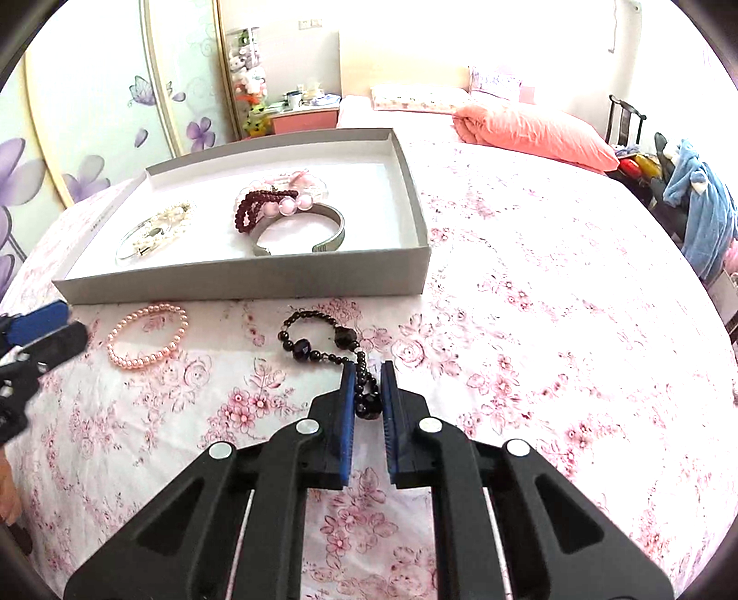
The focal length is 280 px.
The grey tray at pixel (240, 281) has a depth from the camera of 144 millimeters.
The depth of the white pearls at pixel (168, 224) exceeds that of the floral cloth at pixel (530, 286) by 54 millimeters.
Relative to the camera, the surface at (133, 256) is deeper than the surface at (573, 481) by 106 millimeters.
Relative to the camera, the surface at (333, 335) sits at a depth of 145 millimeters.
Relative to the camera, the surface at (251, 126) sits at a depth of 1681 millimeters.
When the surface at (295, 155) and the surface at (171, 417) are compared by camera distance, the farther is the surface at (295, 155).
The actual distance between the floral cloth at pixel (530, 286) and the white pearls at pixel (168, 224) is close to 310 millimeters.
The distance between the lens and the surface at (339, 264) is 137 millimeters.
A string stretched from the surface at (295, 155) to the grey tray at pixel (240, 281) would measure 199 millimeters.
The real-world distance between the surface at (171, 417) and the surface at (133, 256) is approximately 172 millimeters.
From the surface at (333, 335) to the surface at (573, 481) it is 144 millimeters.
